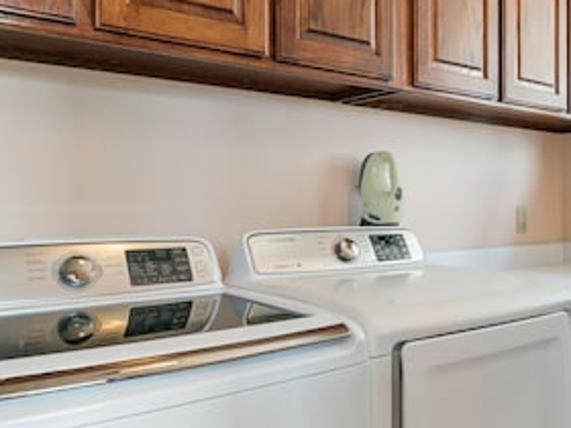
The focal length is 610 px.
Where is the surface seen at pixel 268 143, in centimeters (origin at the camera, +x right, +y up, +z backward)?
(-4, 20, -177)

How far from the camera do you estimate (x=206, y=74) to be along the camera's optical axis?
1607mm

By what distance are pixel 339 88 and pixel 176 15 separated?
546 mm

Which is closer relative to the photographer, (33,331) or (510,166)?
(33,331)

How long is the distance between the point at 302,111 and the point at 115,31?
661 millimetres

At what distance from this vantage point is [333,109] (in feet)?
6.12

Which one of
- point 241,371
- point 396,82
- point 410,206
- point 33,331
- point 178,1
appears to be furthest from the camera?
point 410,206

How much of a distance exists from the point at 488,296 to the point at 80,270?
84 cm

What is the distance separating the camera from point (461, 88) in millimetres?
1732

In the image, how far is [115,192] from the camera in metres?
1.57

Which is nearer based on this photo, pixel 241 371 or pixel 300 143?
pixel 241 371

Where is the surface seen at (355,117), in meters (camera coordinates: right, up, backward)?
(0.23, 0.31, -1.91)

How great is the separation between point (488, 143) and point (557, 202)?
20.4 inches

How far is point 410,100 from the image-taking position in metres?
1.85

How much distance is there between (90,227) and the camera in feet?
5.06

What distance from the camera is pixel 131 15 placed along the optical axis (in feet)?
4.23

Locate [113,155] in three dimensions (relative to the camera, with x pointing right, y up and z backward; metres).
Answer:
(-0.39, 0.14, -1.57)

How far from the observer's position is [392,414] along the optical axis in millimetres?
1050

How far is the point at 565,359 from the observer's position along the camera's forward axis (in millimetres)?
1293

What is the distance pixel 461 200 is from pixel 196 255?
3.47 feet

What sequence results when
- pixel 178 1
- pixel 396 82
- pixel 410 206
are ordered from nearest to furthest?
pixel 178 1 → pixel 396 82 → pixel 410 206

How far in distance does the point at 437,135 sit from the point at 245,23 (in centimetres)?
93

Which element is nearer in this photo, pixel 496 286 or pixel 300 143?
pixel 496 286
